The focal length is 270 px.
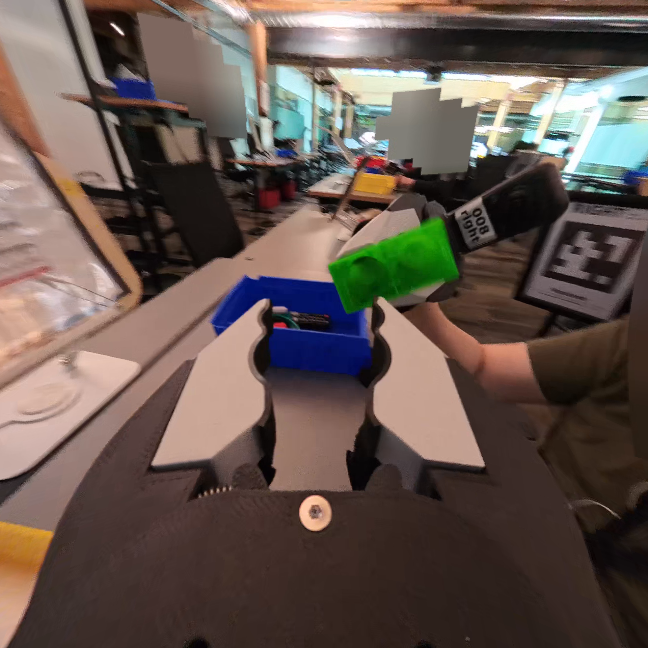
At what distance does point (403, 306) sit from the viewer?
20.7cm

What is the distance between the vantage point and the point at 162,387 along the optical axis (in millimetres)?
82

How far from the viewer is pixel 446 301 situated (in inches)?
91.72

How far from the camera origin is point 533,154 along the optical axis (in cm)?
272.7

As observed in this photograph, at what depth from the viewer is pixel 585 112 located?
4739mm

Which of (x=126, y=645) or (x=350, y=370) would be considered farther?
(x=350, y=370)

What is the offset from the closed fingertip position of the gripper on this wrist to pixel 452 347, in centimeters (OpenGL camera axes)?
(20.6, -5.2, -28.1)

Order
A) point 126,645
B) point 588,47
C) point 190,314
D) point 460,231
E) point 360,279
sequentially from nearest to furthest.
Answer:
point 126,645 → point 360,279 → point 460,231 → point 190,314 → point 588,47

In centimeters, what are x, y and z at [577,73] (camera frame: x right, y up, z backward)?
(434.2, 429.0, -464.8)

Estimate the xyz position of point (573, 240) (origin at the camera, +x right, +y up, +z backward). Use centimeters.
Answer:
(64.5, 21.5, -70.2)

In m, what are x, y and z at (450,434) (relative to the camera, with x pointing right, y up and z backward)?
(0.032, -0.028, -0.068)

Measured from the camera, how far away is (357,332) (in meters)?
0.648

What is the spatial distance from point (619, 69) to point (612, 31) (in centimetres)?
69.8

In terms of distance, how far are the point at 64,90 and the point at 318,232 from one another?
17.221ft

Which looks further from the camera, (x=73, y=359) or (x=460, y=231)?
(x=73, y=359)

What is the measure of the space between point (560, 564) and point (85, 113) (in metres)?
6.365

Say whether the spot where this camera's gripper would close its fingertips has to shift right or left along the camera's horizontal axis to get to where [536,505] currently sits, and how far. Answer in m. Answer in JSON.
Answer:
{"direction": "right", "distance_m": 0.043}

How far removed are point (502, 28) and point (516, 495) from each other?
681.2cm

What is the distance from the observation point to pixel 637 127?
426.4 centimetres

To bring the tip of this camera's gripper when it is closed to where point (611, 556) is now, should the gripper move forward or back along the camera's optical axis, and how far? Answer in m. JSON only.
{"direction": "forward", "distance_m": 0.135}

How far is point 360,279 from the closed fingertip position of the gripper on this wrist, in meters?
0.024

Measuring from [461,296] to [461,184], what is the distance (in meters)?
0.921

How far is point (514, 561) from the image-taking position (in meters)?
0.045

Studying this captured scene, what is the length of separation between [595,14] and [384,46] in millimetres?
2979

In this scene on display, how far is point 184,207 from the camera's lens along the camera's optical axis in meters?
1.034

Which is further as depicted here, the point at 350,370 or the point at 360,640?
the point at 350,370

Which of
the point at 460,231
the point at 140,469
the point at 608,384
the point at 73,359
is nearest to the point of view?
the point at 140,469
